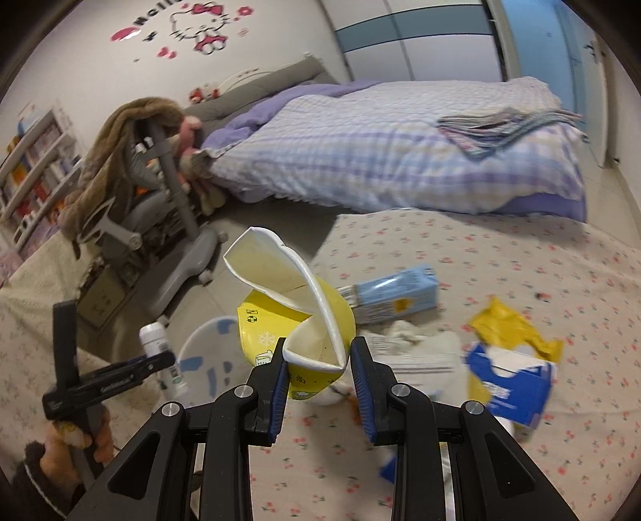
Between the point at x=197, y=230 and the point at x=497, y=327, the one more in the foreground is the point at x=497, y=327.
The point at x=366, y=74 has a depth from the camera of 189 centimetres.
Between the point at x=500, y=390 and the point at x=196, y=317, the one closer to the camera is the point at x=500, y=390.
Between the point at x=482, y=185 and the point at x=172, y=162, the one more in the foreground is the point at x=482, y=185.
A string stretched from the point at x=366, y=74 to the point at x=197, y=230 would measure 233 centimetres.
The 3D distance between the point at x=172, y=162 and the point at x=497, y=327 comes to 132 centimetres.
